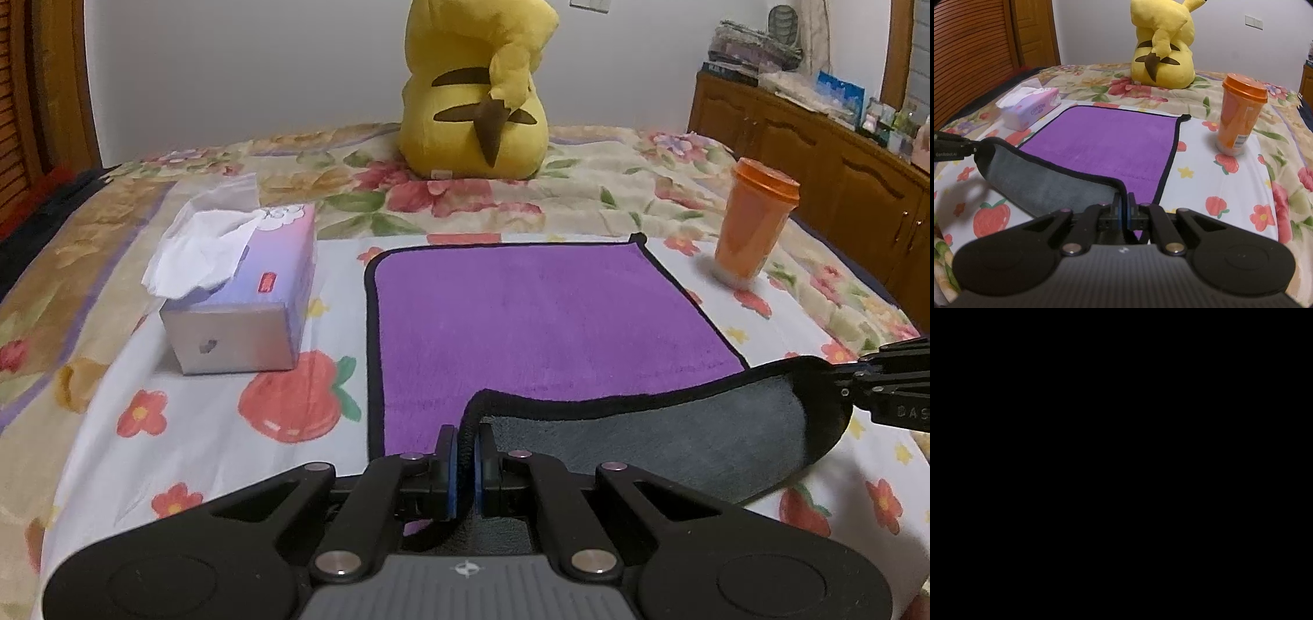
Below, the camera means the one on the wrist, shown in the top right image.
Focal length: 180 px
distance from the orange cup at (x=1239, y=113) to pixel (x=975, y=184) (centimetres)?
about 48.7 centimetres
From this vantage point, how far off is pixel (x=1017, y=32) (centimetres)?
about 66.3 centimetres
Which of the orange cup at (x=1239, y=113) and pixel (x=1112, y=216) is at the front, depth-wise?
pixel (x=1112, y=216)
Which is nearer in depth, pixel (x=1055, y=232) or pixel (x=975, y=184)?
pixel (x=1055, y=232)
